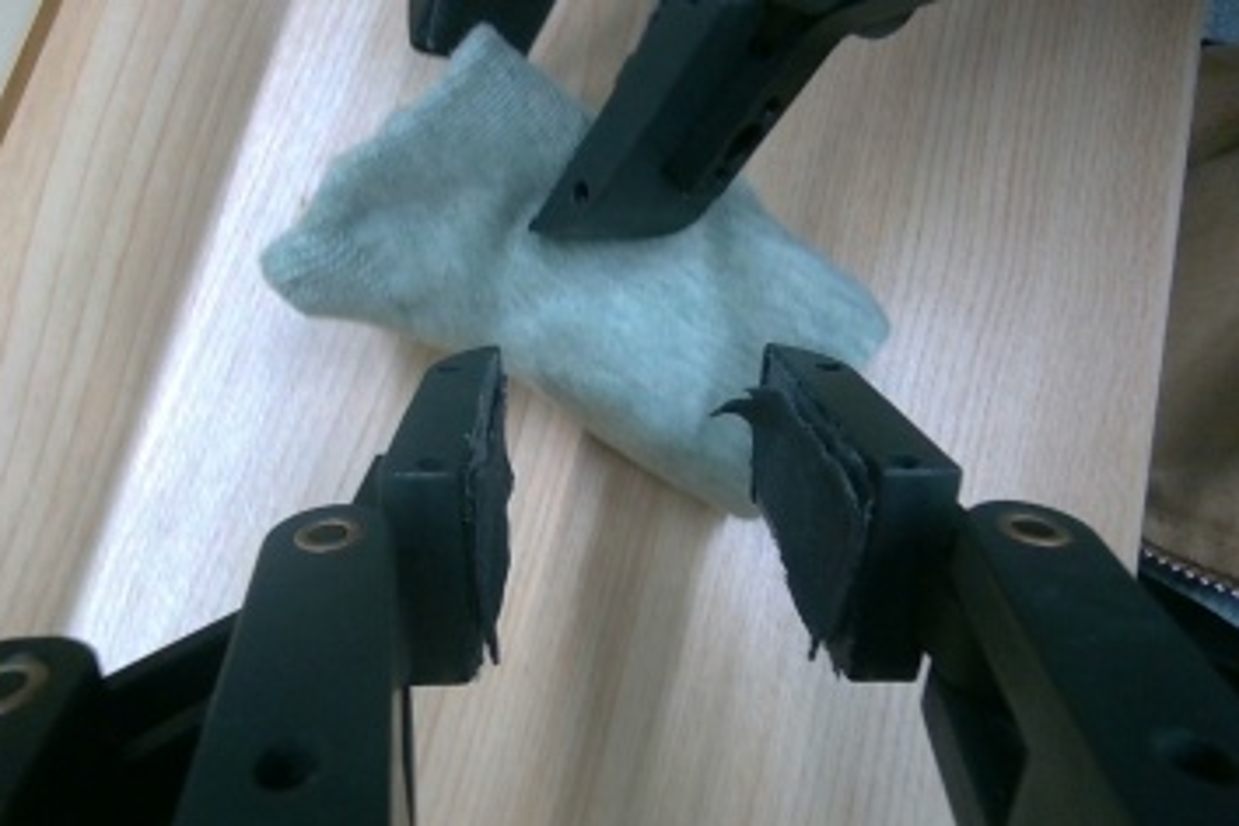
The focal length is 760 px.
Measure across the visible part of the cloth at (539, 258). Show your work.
Physical size ≈ 6.2 cm
Endpoints: (359, 148), (746, 386)
Size in pixels = √((746 - 359)² + (386 - 148)²) = 454 px
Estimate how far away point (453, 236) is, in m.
0.111
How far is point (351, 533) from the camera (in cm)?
7.4
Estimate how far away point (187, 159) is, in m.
0.140
